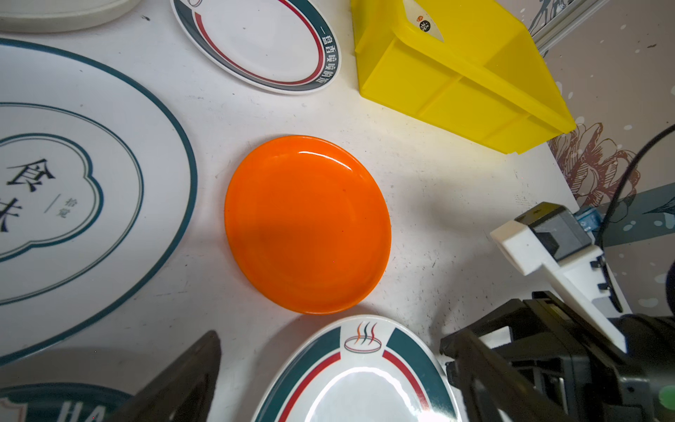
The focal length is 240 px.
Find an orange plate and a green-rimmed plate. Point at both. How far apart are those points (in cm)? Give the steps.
Orange plate: at (308, 226), depth ≈ 21.5 cm
Green-rimmed plate: at (364, 372), depth ≈ 19.3 cm
Offset across the image ≈ 12.0 cm
Depth offset = 21.5 − 19.3 = 2.2 cm
Straight-line distance = √(offset across the image² + depth offset²) = √(12.0² + 2.2²) = 12.2 cm
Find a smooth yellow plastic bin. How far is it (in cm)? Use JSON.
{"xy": [474, 84], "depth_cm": 29.9}
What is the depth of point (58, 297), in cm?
12.8
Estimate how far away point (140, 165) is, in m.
0.170
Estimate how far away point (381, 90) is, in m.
0.310
